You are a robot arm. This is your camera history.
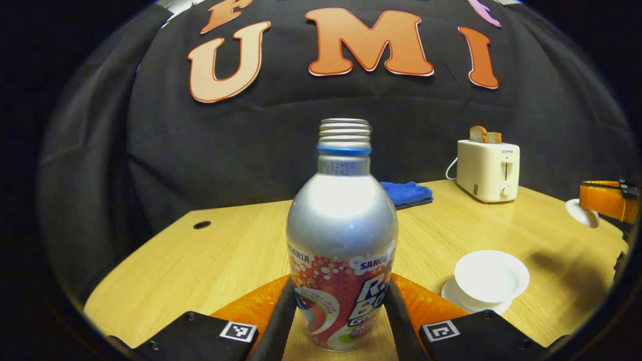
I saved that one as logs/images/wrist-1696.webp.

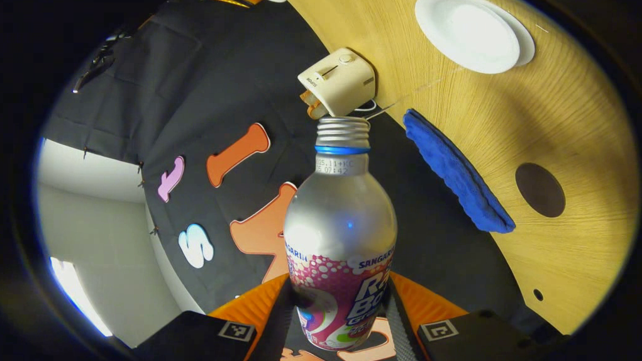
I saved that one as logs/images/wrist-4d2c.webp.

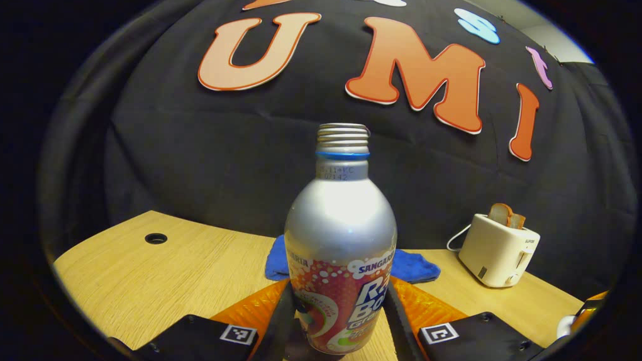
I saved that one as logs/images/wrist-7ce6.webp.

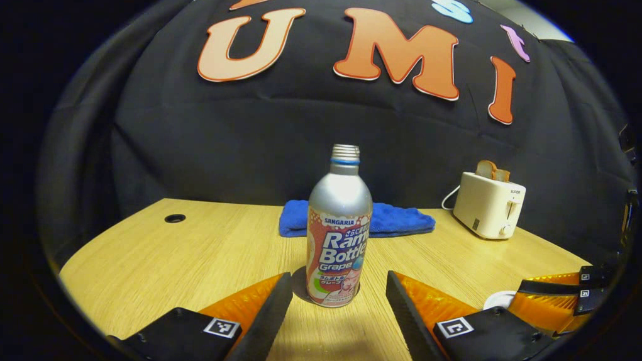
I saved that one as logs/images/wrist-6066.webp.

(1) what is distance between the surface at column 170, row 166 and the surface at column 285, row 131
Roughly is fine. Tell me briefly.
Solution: About 36 cm apart.
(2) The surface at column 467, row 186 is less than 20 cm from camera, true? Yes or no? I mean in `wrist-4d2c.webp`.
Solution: no
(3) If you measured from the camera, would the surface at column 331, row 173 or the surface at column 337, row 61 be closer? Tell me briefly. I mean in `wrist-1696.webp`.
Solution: The surface at column 331, row 173 is the nearer one.
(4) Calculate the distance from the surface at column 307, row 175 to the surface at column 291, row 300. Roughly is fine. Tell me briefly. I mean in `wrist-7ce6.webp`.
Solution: Estimated: 33 cm.
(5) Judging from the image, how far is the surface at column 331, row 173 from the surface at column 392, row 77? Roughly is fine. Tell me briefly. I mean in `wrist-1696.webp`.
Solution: Somewhere around 54 cm.
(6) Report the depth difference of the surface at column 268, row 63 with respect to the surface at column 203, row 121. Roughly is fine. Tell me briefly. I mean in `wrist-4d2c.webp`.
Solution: -10 cm.
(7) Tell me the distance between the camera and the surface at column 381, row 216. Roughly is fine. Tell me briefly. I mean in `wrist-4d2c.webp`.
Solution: 9 cm, roughly.
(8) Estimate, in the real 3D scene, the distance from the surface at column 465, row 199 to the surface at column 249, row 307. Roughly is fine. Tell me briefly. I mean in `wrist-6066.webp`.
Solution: approx 60 cm
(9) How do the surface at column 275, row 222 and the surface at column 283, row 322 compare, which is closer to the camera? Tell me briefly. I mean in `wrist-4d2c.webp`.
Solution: Looks like the surface at column 283, row 322.
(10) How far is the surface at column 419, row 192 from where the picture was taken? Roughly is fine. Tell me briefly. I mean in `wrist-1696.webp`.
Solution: Maybe 44 cm.
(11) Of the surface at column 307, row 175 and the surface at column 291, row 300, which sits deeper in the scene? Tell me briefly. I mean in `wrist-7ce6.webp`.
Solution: My answer is the surface at column 307, row 175.
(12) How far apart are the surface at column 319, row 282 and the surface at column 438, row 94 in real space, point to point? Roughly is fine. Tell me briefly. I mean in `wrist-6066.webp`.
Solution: About 57 cm apart.
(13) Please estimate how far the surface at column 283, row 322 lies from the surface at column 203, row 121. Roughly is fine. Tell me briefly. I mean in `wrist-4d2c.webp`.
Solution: roughly 77 cm
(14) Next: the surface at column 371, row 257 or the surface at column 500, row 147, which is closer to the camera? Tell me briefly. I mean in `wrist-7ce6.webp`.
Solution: The surface at column 371, row 257, I think.
